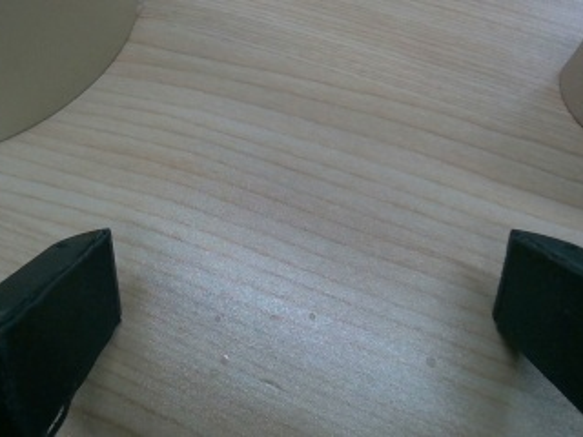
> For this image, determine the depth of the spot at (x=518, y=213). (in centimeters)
11.3 cm
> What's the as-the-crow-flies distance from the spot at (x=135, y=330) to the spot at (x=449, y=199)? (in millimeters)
91 mm
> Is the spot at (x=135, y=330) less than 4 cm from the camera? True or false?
false
